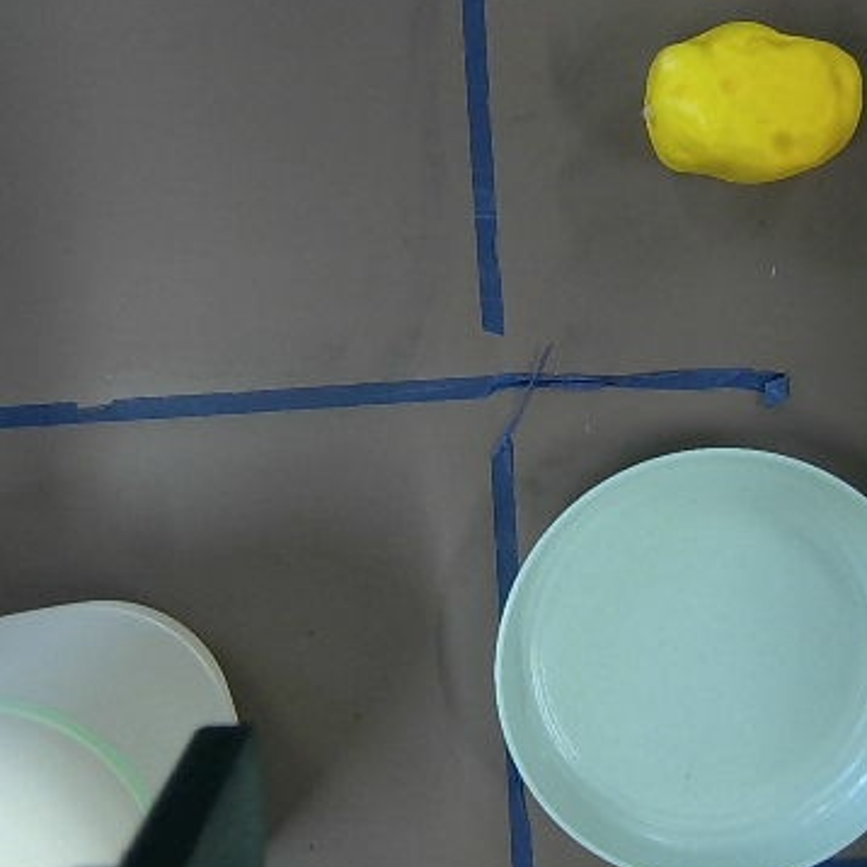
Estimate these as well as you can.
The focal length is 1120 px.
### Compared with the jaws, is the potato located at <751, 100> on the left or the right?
right

